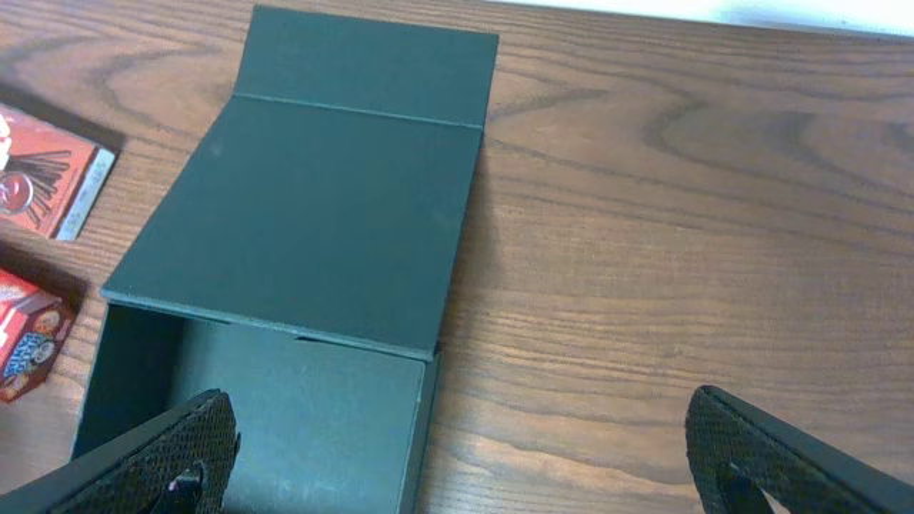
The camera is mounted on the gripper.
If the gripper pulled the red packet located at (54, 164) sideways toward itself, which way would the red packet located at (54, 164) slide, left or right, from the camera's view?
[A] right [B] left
A

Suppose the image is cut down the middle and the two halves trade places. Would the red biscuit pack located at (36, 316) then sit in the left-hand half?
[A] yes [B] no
B

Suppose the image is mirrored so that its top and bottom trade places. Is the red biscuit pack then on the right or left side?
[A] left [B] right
A

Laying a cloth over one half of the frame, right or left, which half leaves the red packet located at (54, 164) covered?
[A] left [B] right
A

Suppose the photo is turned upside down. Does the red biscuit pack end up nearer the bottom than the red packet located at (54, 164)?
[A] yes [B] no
B

